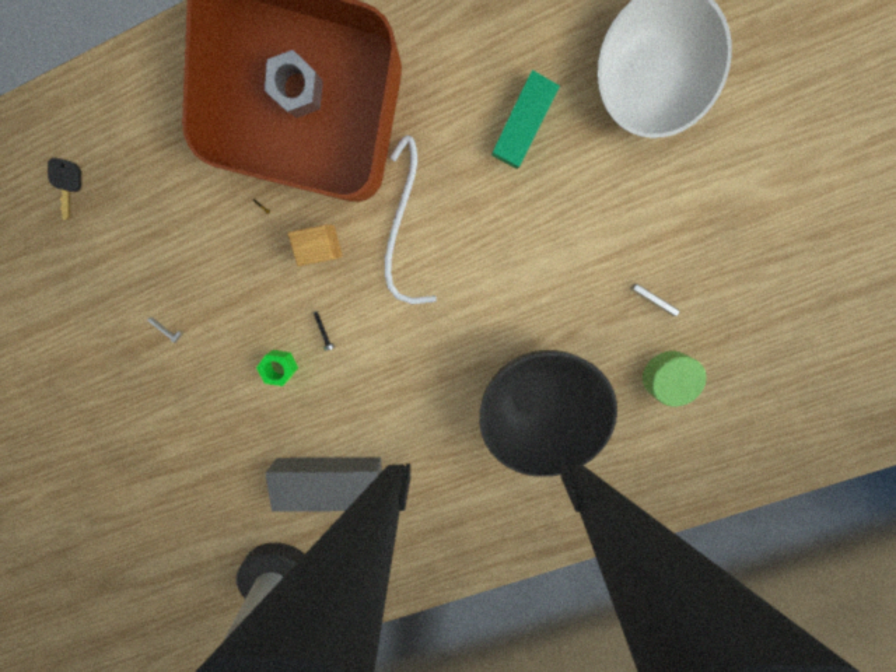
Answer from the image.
How far must the arm move sideways so the gripper is aligned with the bolt at <324, 332> in centimeters? Reply in plain English. -> Estimate: 14.2 cm to the left.
Tell me which way, left or right, the TCP should go for the bowl at <548, 412>. Reply in plain English. -> Going by the photo, right.
Current distance from fingertips to the block at <525, 119> in centimeters? Reply in plain English. -> My estimate: 30.4 cm.
Report the horizontal and vertical correction that brings the gripper in line with the tray at <259, 125>. Use centimeters. Reply in plain English. -> About 18.4 cm to the left and 17.3 cm up.
In the wrist view, how should the gripper be shifted to sit in line with the block at <315, 244> in centimeters? Reply in plain English. -> 13.3 cm to the left and 7.1 cm up in the gripper frame.
Is the surface at <179, 172> positioned to the left or right of the gripper in this frame? Reply in plain English. -> Left, that's it.
How far away from the fingertips is the nut at <269, 370> in centimeters? Reply in plain English. -> I estimate 32.8 cm.
Is it the surface at <269, 353> or the surface at <682, 87> that's closer to the gripper fingers? Reply in plain English. -> That's the surface at <269, 353>.
